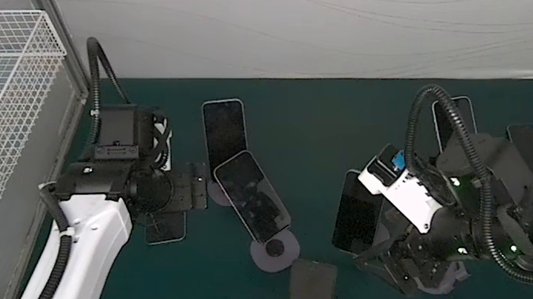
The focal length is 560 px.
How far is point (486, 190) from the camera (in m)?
0.48
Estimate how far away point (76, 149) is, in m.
1.13
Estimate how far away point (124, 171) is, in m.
0.58
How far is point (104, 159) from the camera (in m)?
0.64
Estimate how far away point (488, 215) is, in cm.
49.1
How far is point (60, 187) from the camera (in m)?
0.56
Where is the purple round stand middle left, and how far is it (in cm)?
(280, 252), 97.5 cm
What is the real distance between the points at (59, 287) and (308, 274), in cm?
41.4
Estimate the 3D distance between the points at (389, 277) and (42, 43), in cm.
56.4
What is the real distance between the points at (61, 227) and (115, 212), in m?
0.05
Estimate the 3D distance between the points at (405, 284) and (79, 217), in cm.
33.3
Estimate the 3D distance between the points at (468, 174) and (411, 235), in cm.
11.8
